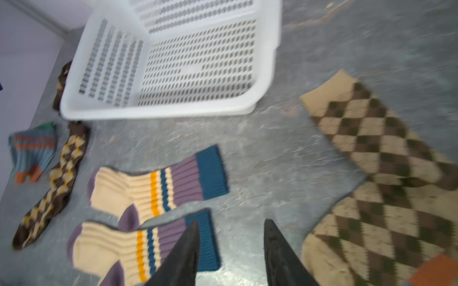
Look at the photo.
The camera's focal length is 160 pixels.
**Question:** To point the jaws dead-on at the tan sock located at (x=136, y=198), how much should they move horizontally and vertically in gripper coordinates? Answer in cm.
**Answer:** 17.6 left; 13.6 down

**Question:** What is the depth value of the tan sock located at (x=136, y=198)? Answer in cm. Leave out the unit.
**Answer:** 29.7

